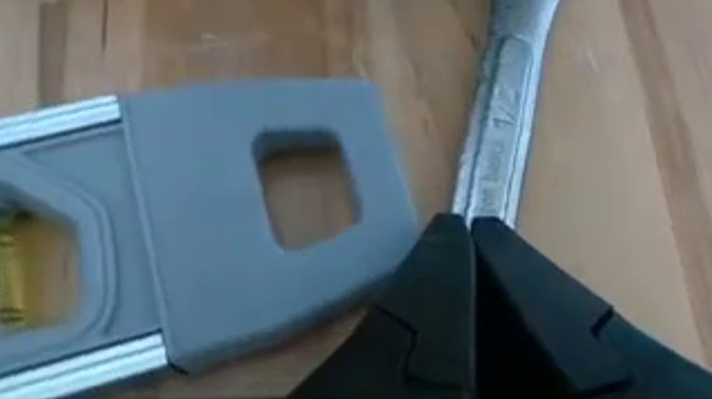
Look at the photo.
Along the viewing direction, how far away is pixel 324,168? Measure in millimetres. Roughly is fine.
116 millimetres
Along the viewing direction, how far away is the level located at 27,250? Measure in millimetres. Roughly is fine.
109 millimetres
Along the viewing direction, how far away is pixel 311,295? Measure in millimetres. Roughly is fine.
98 millimetres
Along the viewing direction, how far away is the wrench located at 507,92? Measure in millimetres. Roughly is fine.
117 millimetres
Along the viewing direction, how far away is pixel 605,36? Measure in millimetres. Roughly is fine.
125 millimetres
